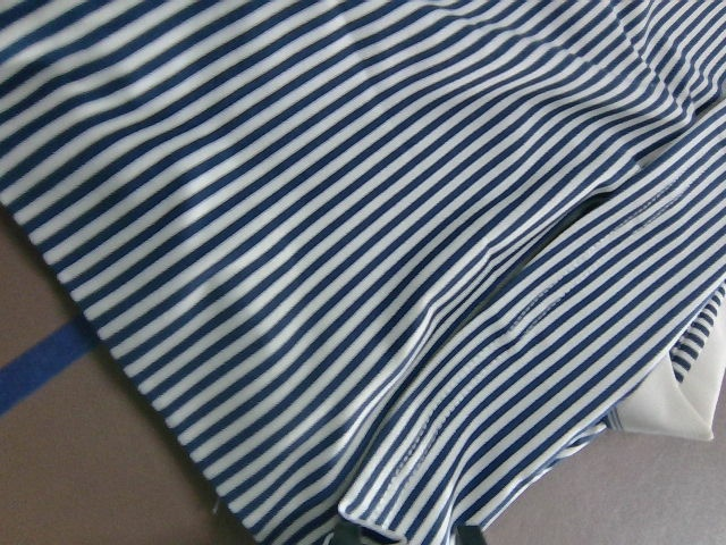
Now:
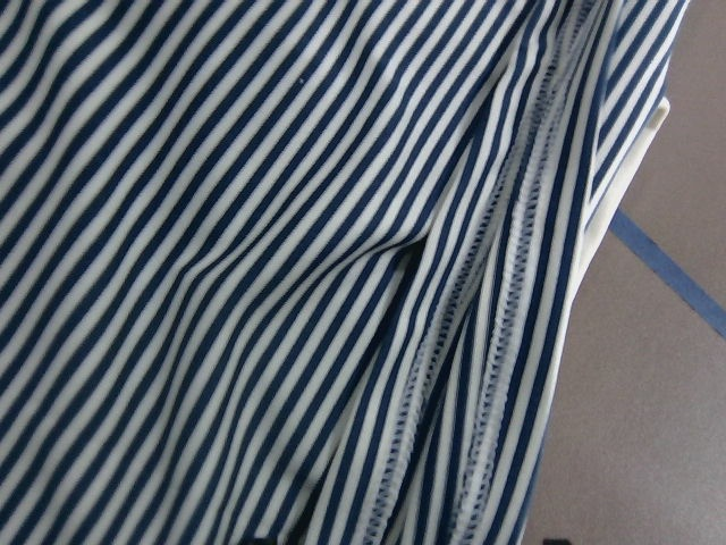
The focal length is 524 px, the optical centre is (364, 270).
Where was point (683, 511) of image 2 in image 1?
out of view
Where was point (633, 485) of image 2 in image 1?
out of view
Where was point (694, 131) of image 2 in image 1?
out of view
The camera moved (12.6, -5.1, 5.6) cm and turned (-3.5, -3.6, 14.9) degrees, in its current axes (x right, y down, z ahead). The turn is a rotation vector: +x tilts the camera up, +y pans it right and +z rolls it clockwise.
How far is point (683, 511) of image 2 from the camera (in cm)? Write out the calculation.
Match in image 1: out of view, so can't triangulate
Depth by eye ≈ 20.7 cm
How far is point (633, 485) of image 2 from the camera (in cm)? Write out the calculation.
Match in image 1: out of view, so can't triangulate
Depth by eye ≈ 19.9 cm
